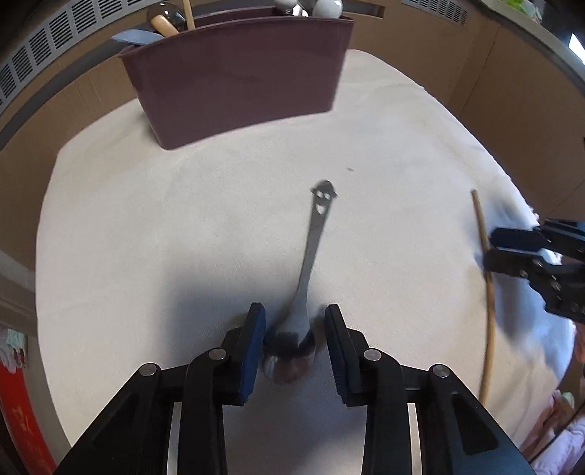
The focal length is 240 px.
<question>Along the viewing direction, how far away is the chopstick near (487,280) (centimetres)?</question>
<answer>It's roughly 13.1 centimetres from the lens.</answer>
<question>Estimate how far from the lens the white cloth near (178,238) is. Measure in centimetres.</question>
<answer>Maybe 14.0 centimetres.</answer>
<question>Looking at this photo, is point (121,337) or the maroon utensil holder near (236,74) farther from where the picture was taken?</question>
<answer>The maroon utensil holder near (236,74).</answer>
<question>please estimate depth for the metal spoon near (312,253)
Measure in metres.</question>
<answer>I'd estimate 0.139 metres.</answer>
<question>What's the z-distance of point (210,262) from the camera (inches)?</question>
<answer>It's 5.3 inches away.</answer>
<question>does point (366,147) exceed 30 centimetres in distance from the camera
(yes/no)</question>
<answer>No.</answer>
